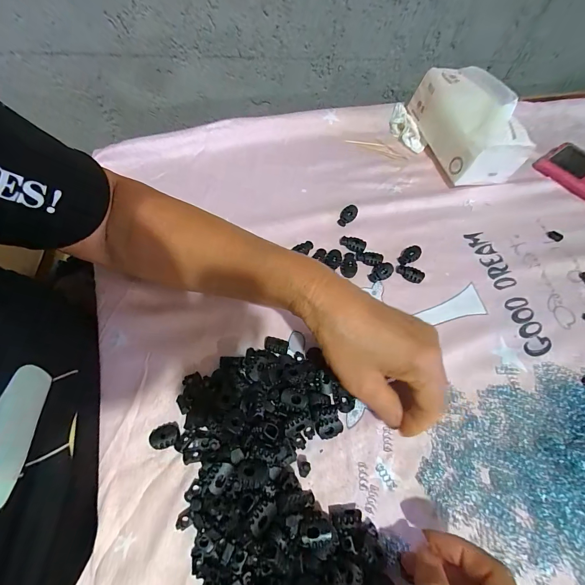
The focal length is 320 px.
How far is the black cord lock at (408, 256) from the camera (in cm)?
37.0
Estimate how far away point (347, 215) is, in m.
0.39
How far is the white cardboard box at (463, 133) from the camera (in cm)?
44.1
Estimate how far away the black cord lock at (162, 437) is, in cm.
26.2
